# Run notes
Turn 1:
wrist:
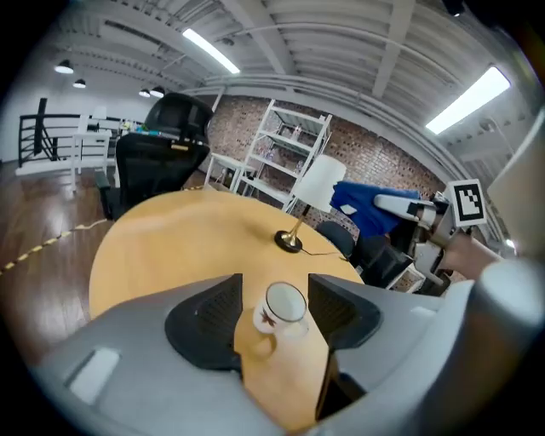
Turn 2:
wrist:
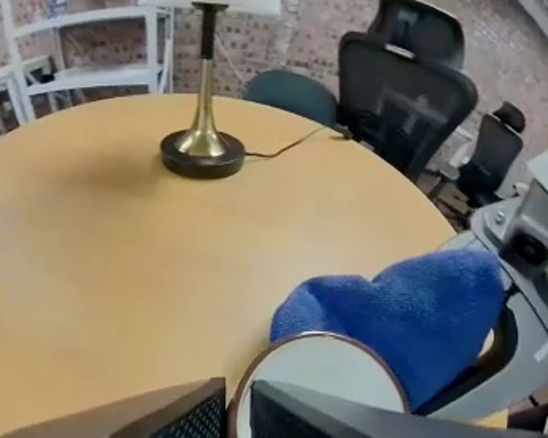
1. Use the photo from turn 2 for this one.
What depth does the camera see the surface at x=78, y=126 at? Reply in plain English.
Estimated at 391mm.
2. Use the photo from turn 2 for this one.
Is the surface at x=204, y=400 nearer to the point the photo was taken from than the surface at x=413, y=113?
Yes.
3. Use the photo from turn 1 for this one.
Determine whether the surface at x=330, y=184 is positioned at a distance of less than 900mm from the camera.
Yes.
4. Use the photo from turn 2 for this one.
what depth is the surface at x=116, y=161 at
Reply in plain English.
Roughly 319mm.
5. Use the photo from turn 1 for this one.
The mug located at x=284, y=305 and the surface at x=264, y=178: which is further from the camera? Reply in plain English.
The surface at x=264, y=178 is further.
